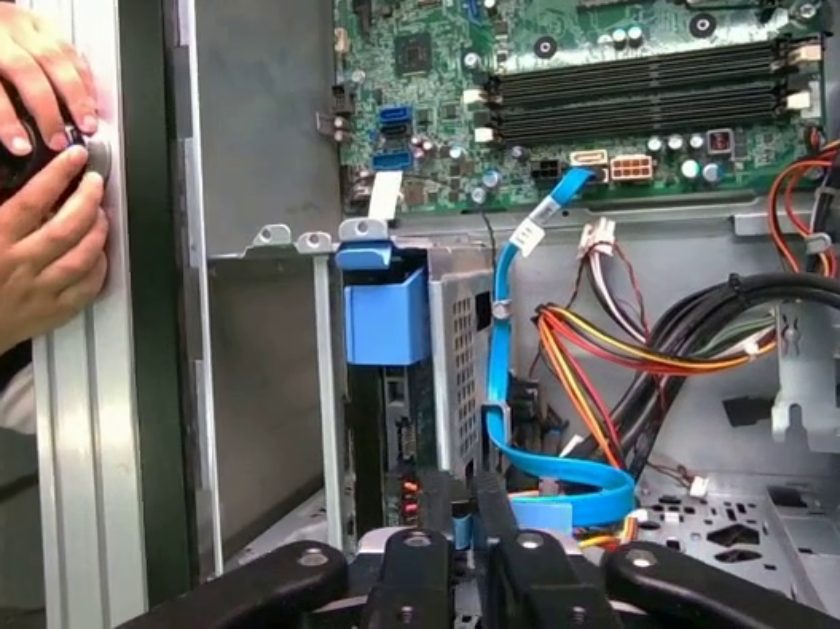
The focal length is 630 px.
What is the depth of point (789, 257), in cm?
27.7
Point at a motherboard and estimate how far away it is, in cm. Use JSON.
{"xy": [612, 19], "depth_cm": 31.3}
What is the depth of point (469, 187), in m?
0.338
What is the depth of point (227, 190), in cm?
27.4
